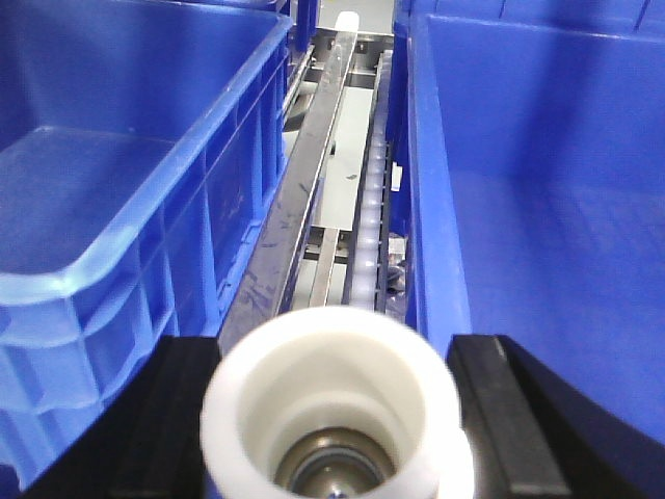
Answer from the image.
Measured from the camera, the closer of the valve at (331, 400) and the steel rail at (301, 198) is the valve.
Comparing the surface at (360, 388) and the surface at (46, 73), the smaller distance from the camera belongs to the surface at (360, 388).
The camera sees the surface at (576, 109) at a depth of 52 cm.
For the surface at (560, 169) versus the surface at (130, 435), closer to the camera is the surface at (130, 435).
The actual distance between the surface at (130, 435) and the valve at (331, 400) is close to 4 cm.
Going straight from the steel rail at (301, 198) to the surface at (360, 388) covers 41 cm.
The distance between the lens and the surface at (484, 136) is 55 cm.
